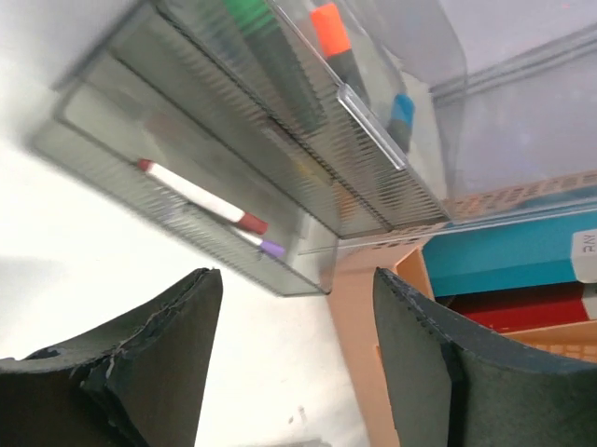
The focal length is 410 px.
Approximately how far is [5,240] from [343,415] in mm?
347

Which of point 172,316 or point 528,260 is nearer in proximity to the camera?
point 172,316

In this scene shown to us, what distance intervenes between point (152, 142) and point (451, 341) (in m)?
0.269

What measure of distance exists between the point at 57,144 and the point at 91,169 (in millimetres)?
23

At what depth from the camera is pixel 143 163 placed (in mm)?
275

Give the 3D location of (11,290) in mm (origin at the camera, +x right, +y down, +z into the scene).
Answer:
(-157, 37, 219)

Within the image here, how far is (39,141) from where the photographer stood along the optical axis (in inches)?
8.78

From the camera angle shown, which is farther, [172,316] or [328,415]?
[328,415]

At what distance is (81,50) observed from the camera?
273mm

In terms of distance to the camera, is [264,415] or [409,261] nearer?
[264,415]

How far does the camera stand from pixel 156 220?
0.284 m

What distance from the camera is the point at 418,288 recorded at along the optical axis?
42.3 centimetres

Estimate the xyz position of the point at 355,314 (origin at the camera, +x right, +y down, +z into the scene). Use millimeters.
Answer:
(59, 93, 415)

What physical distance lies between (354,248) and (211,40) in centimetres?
28.9

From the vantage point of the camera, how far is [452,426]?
0.237 ft

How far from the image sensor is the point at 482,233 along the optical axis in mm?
463

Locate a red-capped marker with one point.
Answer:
(201,197)

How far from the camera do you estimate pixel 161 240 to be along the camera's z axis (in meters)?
0.296
